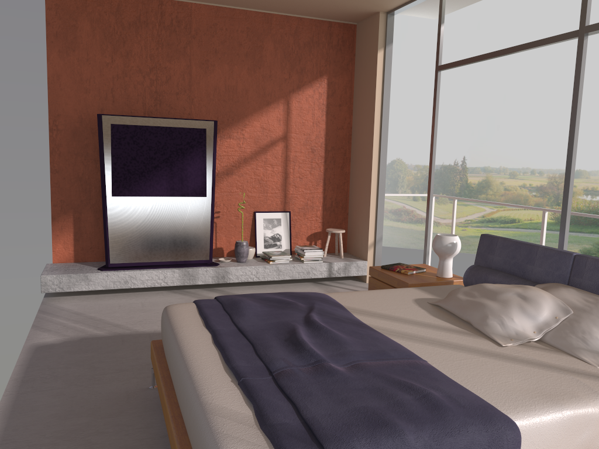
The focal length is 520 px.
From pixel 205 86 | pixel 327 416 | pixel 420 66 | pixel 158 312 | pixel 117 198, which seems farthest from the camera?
pixel 420 66

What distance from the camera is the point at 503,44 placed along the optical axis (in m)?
20.8

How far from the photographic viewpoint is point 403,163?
2264 cm

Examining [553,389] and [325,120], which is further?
[325,120]

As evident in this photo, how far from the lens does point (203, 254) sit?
5640 mm

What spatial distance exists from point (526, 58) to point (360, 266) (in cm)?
1807

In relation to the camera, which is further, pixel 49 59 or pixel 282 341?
pixel 49 59

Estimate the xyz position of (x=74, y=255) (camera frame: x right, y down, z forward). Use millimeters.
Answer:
(-2445, 340, 5639)

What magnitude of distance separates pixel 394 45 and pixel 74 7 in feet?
61.9

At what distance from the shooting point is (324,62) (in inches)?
250

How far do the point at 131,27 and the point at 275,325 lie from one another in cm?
420

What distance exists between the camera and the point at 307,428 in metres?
1.74

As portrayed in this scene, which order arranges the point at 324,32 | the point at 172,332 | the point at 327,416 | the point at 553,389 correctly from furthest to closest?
the point at 324,32 → the point at 172,332 → the point at 553,389 → the point at 327,416

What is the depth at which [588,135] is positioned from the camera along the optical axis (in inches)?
795

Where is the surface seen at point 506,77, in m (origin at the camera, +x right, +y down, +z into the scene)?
(8.35, -5.94, 20.94)

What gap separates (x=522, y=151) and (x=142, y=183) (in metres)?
19.1

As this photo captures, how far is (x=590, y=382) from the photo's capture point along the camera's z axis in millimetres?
2210

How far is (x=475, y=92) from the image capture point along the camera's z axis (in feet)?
70.1

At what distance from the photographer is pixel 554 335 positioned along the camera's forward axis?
2645 mm

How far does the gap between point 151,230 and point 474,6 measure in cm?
1993

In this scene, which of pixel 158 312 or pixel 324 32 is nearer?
pixel 158 312

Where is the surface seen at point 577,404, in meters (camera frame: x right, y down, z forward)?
(1.07, 0.70, 2.01)

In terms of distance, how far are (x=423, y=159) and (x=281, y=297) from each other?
20.1 m
